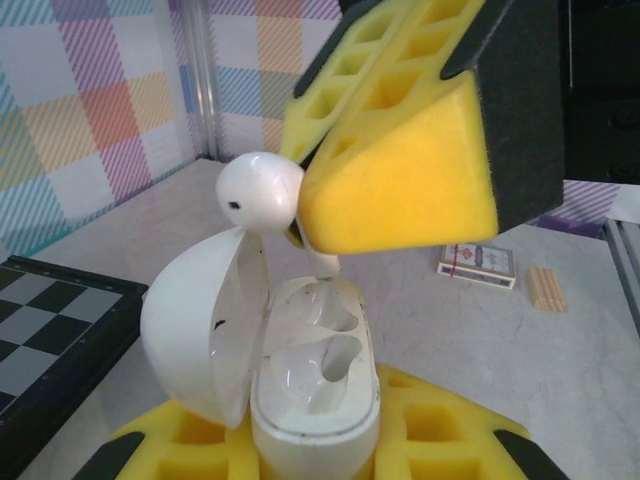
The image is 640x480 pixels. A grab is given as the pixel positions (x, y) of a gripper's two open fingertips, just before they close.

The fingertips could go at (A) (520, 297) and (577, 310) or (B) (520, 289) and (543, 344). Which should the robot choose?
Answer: A

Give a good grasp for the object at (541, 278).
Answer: [[520, 286], [568, 294]]

